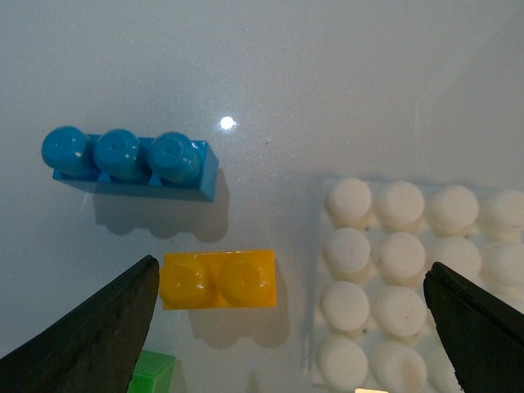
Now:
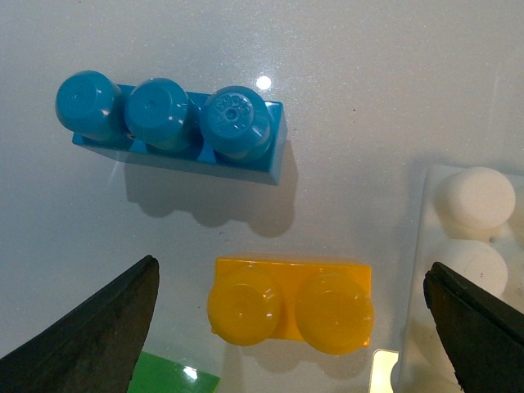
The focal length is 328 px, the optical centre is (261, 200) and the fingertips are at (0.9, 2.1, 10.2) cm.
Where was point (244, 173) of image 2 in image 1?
[183, 192]
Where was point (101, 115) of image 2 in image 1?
[75, 156]
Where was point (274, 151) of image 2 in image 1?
[203, 175]
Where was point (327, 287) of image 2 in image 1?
[238, 261]
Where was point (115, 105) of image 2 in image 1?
[86, 149]
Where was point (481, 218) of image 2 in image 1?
[349, 212]
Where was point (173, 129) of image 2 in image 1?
[129, 163]
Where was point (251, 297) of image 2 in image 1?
[186, 273]
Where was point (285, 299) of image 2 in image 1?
[214, 277]
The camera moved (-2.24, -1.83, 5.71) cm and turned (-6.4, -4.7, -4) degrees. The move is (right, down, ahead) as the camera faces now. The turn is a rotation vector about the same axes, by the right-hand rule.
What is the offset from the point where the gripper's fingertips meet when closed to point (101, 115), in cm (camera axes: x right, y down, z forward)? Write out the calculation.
Same point in image 1: (75, 156)
Lens distortion: small
Corrected for the turn = (75, 156) rotated by (6.4, 4.7, 4) degrees = (110, 109)
Disparity in x = 110 - 101 = 9 px, too small to triangulate
Estimated depth ~ 13.1 cm
Right of the camera ~ -6.5 cm
Down from the camera ~ -3.5 cm
Offset = (right, down, depth) - fingertips = (-6.5, -3.5, 13.1) - (0.9, 2.1, 10.2) = (-7.4, -5.6, 2.9) cm
Between the fingers? no
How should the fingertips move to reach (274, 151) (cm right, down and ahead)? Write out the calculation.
Same point in image 1: (203, 175)
Lens distortion: small
Corrected for the turn = (203, 175) rotated by (6.4, 4.7, 4) degrees = (233, 135)
Disparity in x = 233 - 274 = -41 px
Pixels from centre = 233 - 261 = -28 px
Depth = (focal length * move right - pixels from centre * move ahead) / disparity = (328 * (-2.24) - (-28) * 5.71) / (-41) = (-734.72 - (-159.88)) / (-41) = -574.84 / (-41) = 14.0 cm
Right of the camera = (x - centre x) * depth / focal length = (274 - 261) * 14.0 / 328 = 0.6 cm
Down from the camera = (y - centre y) * depth / focal length = (151 - 200) * 14.0 / 328 = -2.1 cm
Offset = (right, down, depth) - fingertips = (0.6, -2.1, 14.0) - (0.9, 2.1, 10.2) = (-0.3, -4.2, 3.8) cm
Between the fingers? no
